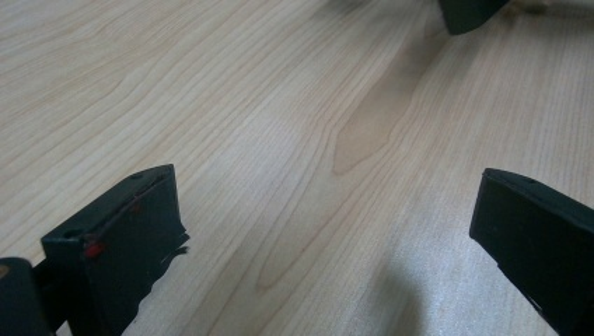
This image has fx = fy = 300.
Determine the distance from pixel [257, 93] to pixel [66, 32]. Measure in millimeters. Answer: 135
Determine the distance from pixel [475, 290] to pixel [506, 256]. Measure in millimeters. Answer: 43
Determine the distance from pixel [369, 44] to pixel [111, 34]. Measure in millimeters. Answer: 164
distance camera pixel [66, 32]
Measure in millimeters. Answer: 191
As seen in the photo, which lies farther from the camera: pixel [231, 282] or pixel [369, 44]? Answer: pixel [369, 44]
